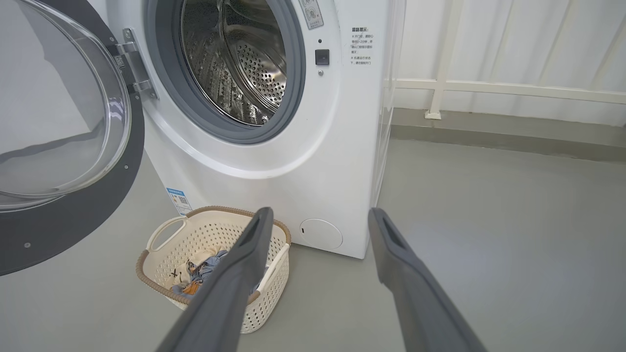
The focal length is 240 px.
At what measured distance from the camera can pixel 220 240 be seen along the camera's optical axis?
2.050 ft

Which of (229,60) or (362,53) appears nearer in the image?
(362,53)

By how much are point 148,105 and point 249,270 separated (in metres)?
0.59

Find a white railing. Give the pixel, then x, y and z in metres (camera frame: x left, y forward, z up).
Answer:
[489, 88], at (-0.704, 0.932, 0.344)

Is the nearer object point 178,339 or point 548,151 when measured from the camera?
point 178,339

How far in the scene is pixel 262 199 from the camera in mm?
559

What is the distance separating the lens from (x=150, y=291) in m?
0.55

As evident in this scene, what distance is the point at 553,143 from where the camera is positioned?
91.6 cm

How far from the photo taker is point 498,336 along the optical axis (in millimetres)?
424

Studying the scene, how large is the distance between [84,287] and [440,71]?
1.35m

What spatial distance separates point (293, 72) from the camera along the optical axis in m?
0.38

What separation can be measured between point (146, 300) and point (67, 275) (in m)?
0.27

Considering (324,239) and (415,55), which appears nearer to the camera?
(324,239)

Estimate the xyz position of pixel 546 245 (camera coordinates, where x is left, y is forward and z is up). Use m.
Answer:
(-0.591, 0.581, -0.175)

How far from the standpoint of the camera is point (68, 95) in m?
0.40

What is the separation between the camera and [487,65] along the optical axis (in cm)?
97.2

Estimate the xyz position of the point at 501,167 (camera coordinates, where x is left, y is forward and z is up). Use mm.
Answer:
(-708, 883, 30)

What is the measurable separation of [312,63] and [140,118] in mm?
391
